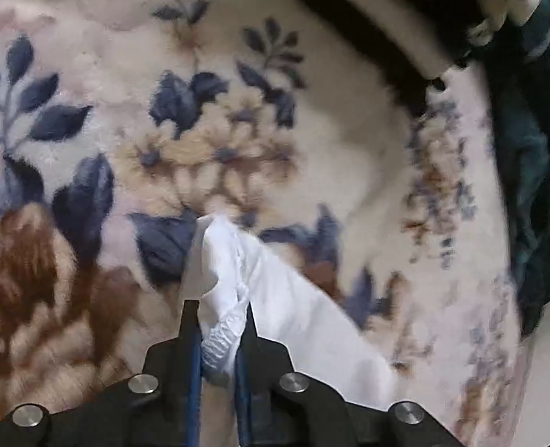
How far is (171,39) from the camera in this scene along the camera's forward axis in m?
0.187

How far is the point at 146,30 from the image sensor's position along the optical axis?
0.581 feet

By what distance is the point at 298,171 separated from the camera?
243 millimetres

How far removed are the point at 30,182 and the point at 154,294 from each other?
79mm

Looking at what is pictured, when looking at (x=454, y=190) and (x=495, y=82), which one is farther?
(x=495, y=82)

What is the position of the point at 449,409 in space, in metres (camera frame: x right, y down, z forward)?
(0.231, 0.234, 0.397)

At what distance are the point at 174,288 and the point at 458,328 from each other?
37.0 cm

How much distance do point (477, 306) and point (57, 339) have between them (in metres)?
0.495

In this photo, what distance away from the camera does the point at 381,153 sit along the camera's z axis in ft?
1.026

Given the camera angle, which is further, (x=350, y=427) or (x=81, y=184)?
(x=81, y=184)

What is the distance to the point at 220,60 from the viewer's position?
0.209 m

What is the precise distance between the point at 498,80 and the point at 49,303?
693mm

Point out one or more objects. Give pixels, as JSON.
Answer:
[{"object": "white garment", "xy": [308, 316]}]

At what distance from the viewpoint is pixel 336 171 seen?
270 millimetres

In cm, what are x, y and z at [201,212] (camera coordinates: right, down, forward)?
(-3.9, -0.6, 19.3)

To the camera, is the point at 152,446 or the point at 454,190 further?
the point at 454,190

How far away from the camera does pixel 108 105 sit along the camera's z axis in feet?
0.531

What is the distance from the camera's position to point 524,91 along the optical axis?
507mm
